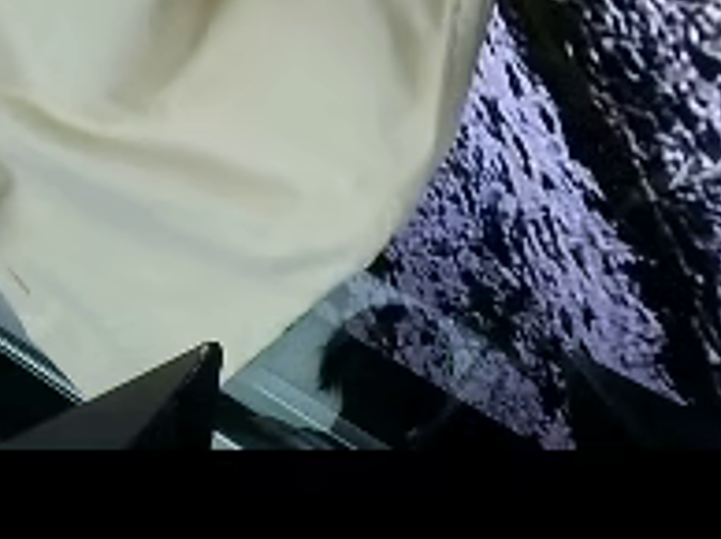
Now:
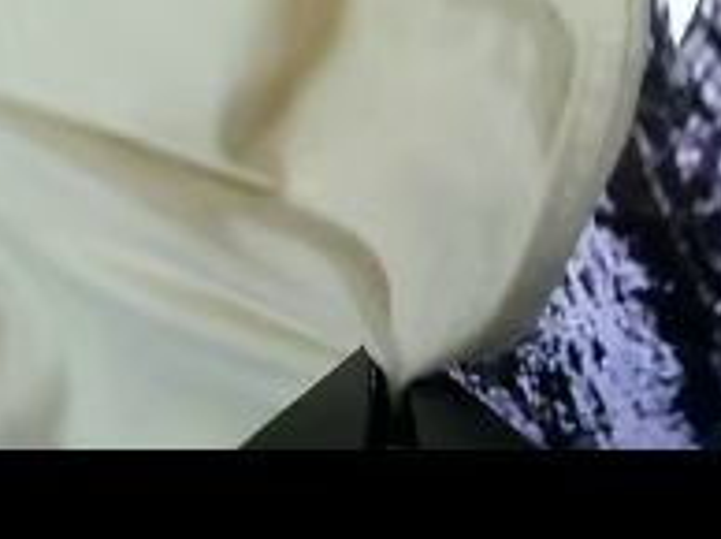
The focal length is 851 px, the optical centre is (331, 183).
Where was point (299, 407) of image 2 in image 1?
on the gripper
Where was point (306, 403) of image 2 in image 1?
on the gripper
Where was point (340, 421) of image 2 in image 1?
on the gripper
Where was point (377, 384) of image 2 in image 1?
on the gripper
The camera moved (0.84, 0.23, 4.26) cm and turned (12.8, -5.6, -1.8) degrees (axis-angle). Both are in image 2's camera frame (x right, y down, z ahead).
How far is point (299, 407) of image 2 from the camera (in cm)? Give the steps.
In image 1: it moves with the camera, so can't triangulate
Estimated depth ≈ 12.9 cm
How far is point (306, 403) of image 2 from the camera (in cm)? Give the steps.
In image 1: it moves with the camera, so can't triangulate
Estimated depth ≈ 13.0 cm
